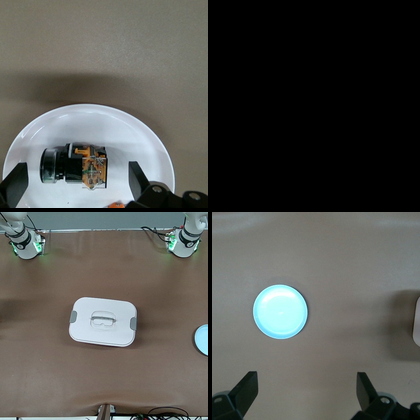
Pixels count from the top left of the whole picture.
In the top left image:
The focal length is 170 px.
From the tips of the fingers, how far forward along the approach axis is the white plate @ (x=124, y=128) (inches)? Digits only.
0.9
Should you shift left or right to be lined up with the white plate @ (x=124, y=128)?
right
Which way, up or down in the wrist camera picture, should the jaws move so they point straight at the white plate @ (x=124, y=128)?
up
